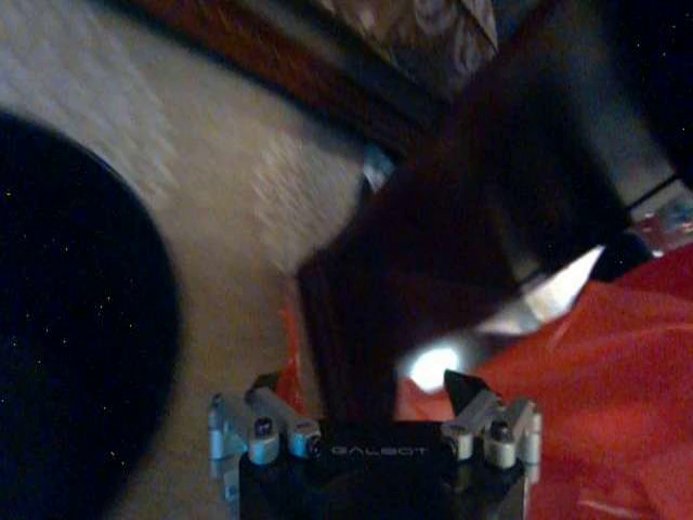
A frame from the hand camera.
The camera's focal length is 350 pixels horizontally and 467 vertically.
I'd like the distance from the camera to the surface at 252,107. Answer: 82.9 cm
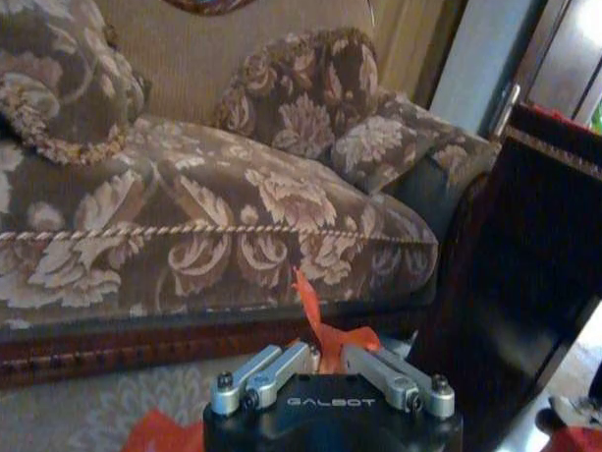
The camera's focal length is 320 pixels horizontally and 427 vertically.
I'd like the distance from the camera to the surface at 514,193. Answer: 59.8 cm
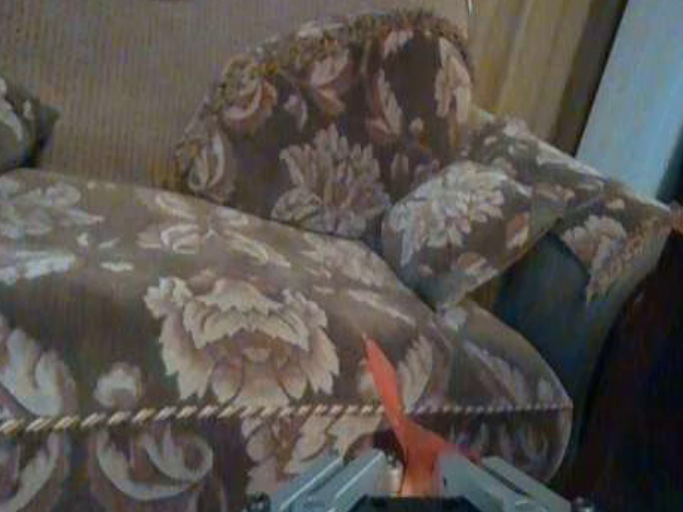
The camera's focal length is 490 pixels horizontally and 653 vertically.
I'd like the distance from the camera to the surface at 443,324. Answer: 92.5 cm
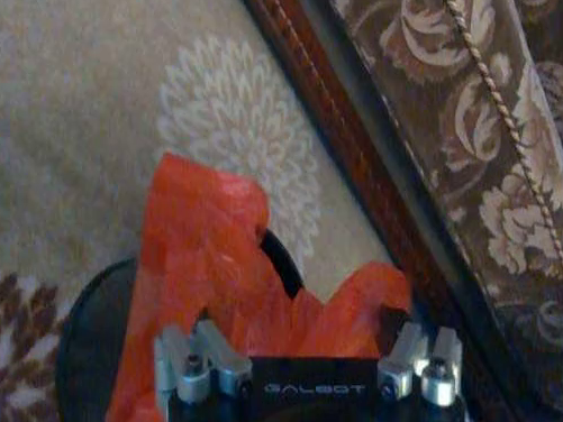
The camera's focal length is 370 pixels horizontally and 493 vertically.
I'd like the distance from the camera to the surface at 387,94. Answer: 67.2 cm
